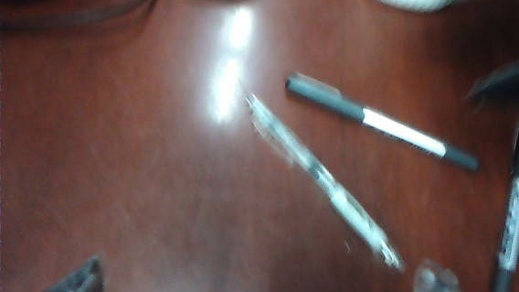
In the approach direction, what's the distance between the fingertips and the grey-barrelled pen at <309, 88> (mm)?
195
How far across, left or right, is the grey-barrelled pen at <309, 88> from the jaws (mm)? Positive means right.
14
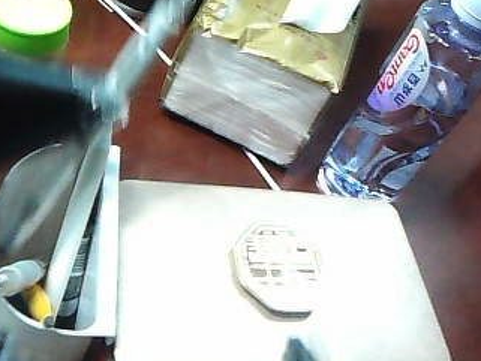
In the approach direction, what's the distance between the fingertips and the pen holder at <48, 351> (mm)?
116
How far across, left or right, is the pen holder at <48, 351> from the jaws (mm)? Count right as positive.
-59
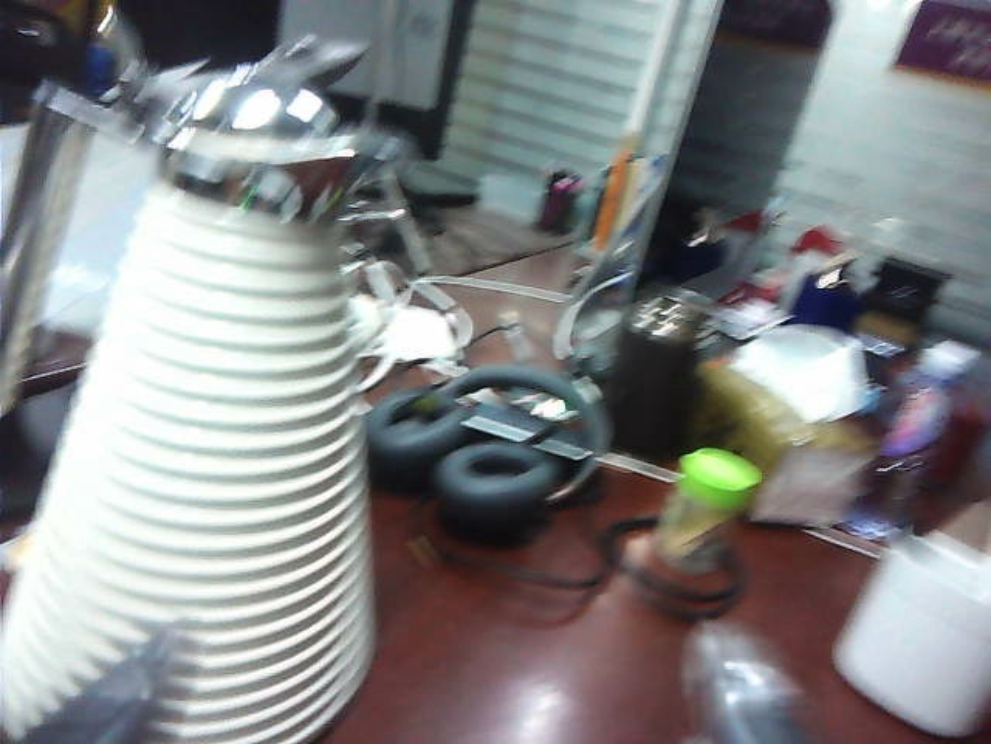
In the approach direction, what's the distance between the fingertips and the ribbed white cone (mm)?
145
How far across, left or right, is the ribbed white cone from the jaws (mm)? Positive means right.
-108
